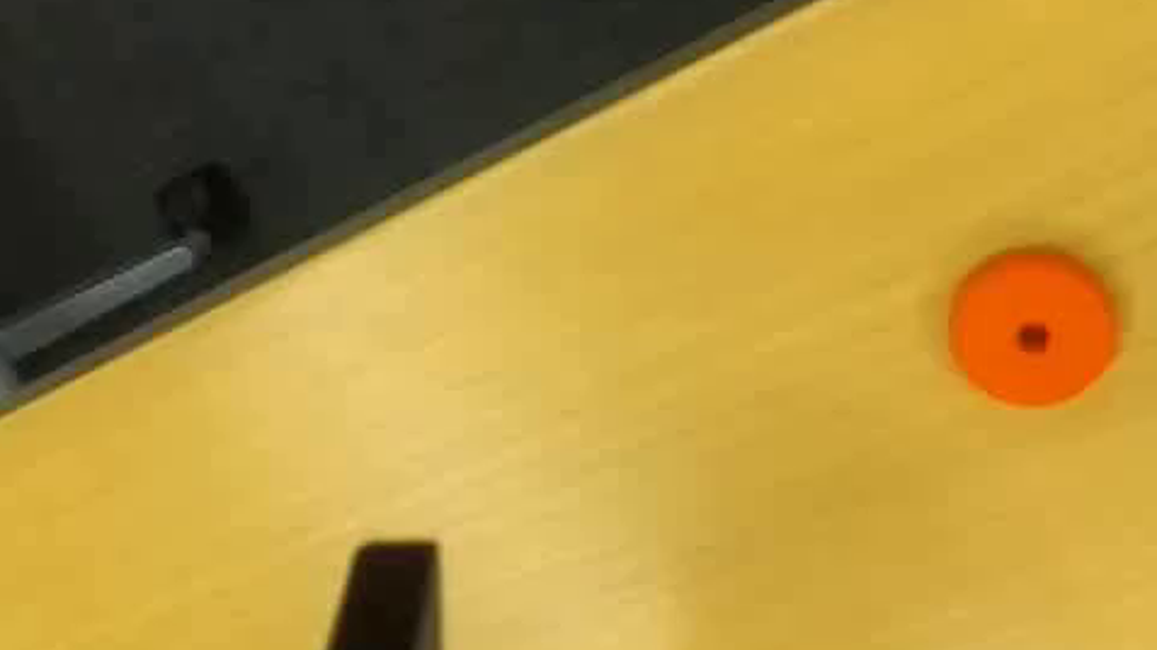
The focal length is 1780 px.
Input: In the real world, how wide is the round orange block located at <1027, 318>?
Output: I'd estimate 3.7cm.
